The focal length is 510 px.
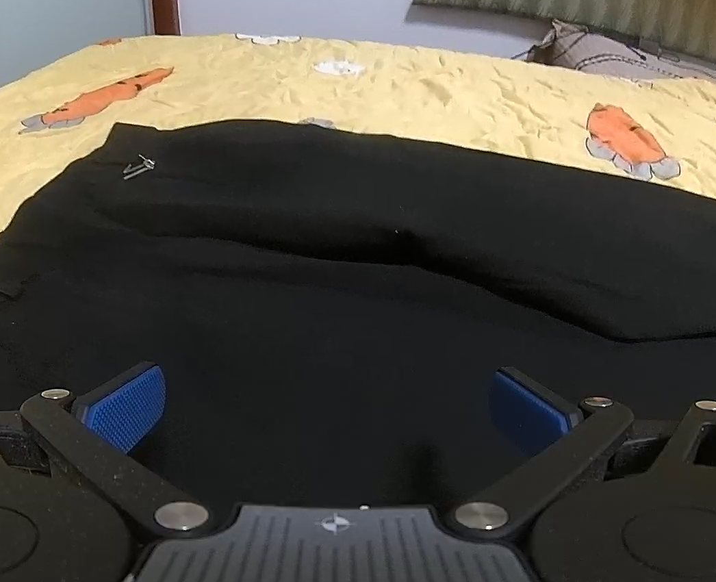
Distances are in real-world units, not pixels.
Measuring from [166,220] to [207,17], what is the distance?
1.350m

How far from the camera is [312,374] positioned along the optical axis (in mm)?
217

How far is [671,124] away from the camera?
1.724 feet

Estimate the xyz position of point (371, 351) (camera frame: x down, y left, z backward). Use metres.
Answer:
(0.027, -0.006, -0.228)

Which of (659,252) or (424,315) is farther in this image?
(659,252)

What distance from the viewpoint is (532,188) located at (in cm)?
34.4

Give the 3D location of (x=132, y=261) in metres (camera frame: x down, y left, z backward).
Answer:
(-0.015, 0.124, -0.263)

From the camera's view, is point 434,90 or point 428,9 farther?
point 428,9

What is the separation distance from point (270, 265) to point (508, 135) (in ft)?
0.936

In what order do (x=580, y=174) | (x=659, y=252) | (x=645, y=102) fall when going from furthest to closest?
(x=645, y=102), (x=580, y=174), (x=659, y=252)

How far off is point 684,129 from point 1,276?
2.303 ft

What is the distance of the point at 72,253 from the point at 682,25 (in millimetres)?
1515

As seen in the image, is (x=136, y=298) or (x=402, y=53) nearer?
(x=136, y=298)

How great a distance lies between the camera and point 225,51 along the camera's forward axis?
0.648 metres

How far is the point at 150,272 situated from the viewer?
25.6 centimetres

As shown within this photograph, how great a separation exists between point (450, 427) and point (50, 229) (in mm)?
257

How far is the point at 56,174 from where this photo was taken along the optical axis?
0.352m

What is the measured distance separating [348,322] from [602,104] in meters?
0.508

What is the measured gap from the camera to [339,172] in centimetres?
34.3

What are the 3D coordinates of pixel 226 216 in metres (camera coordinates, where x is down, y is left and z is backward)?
(-0.043, 0.076, -0.286)

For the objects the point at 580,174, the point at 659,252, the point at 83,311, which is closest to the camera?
the point at 83,311

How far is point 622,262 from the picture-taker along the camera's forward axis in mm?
283

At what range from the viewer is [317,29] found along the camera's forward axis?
1324 millimetres
